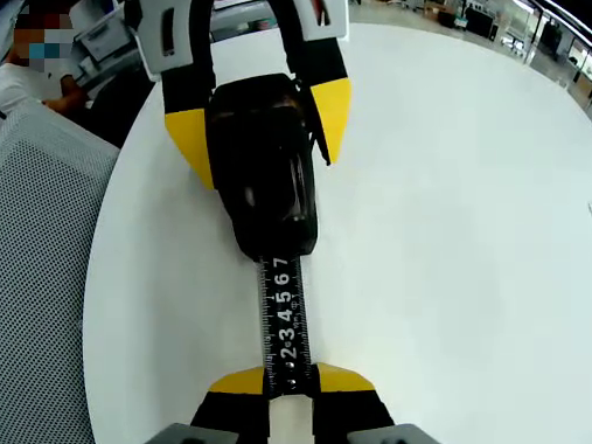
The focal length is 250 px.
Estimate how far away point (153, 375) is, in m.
0.127
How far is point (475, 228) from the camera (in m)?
0.143
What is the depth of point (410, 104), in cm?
19.5
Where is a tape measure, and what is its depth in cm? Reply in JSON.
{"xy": [288, 376], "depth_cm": 11.0}
